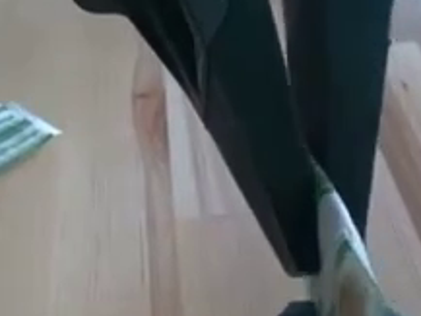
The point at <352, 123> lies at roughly four inches from the camera.
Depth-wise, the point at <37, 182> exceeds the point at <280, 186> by six inches.
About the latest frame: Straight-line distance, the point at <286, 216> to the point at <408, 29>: eleven inches.
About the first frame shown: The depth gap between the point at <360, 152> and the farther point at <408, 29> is nine inches.
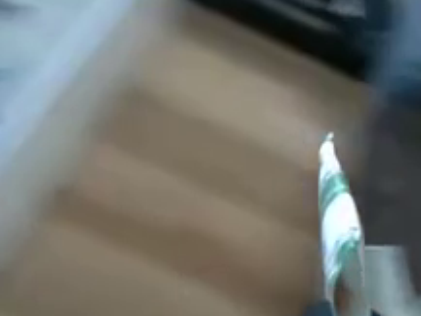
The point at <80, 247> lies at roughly ten inches from the camera.
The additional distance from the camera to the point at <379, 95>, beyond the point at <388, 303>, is two inches.
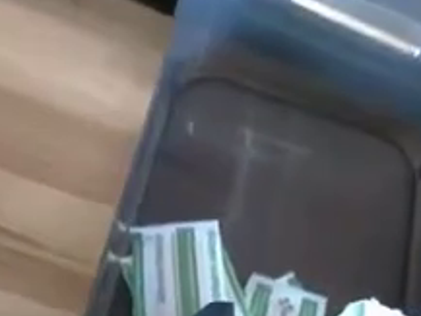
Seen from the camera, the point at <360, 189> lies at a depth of eleven inches.
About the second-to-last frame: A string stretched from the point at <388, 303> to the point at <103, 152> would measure five inches.
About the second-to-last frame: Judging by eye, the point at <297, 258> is ten inches from the camera.
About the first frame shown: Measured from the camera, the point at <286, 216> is four inches away.
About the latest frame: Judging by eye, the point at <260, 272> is ten inches from the camera.
